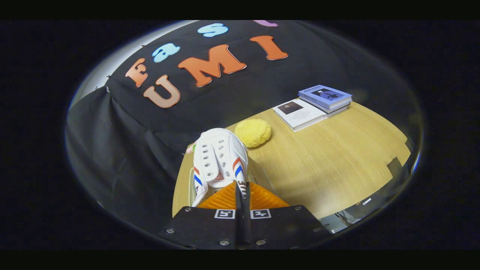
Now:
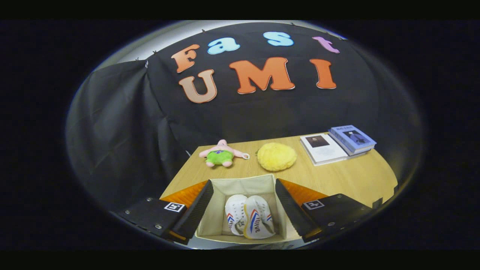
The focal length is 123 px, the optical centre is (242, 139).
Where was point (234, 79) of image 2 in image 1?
[188, 76]
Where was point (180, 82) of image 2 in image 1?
[144, 95]
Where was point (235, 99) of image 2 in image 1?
[198, 93]
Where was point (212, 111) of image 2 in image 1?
[184, 110]
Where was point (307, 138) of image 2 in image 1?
[279, 108]
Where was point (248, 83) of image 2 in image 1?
[202, 75]
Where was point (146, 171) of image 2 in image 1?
[151, 184]
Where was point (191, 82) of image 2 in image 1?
[153, 91]
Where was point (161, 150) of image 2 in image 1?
[157, 161]
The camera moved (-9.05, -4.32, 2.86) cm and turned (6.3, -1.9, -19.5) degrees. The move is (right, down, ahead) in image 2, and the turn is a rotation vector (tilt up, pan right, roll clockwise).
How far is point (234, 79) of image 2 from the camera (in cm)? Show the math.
Match in image 1: (188, 76)
Lens distortion: too large to triangulate
Depth ≈ 64.5 cm
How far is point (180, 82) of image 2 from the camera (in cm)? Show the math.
Match in image 1: (144, 95)
Lens distortion: too large to triangulate
Depth ≈ 68.1 cm
